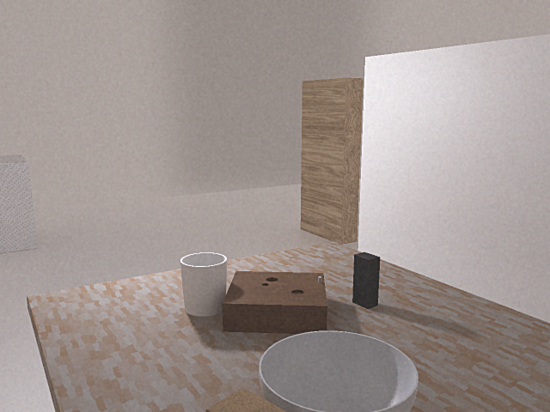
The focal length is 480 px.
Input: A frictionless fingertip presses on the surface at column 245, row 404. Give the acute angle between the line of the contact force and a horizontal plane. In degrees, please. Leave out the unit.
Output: 90
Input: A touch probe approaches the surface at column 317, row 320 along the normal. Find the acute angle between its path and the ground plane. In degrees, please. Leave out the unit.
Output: 0
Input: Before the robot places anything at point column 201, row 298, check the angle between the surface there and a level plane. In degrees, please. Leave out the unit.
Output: 86
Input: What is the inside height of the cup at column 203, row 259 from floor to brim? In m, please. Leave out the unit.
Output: 0.097
